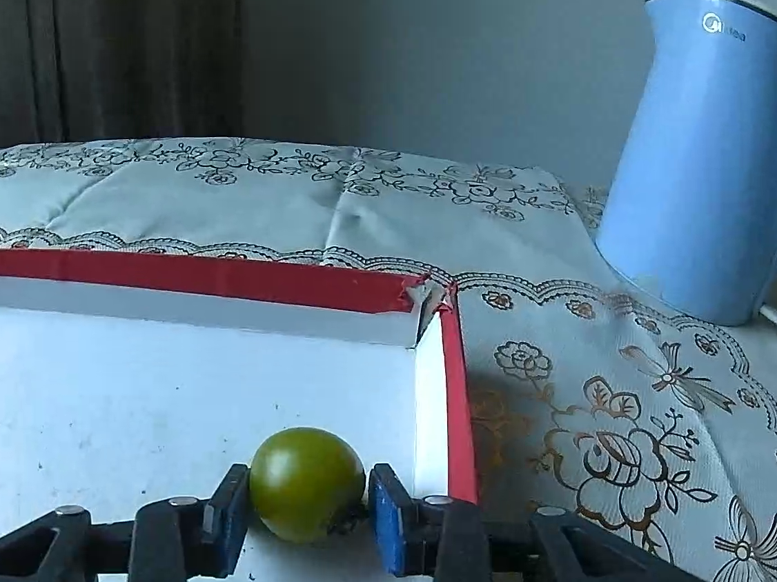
Measure the straight-line distance from the light blue electric kettle seen at (x=704, y=201) to the green fruit seen at (x=306, y=474). [metres] Just the number. 0.312
How far back from the lens is the green fruit in metres? Just the number. 0.123
The green fruit: how wide in metres? Just the number. 0.029
